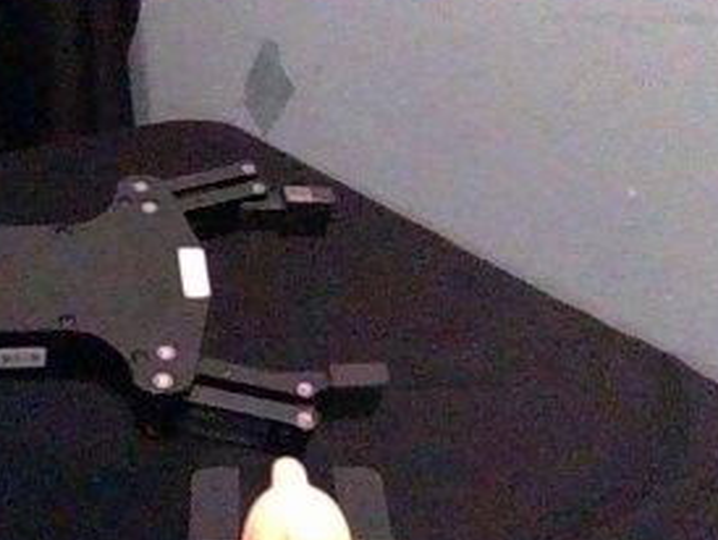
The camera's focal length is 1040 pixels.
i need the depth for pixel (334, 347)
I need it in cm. 54.4 cm.
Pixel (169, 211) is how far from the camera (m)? 0.335 m.
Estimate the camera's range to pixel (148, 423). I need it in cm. 30.2 cm.
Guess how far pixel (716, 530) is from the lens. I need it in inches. 17.0 in.
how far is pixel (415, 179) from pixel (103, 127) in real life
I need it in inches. 15.3 in.
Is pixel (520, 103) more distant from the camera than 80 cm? No.
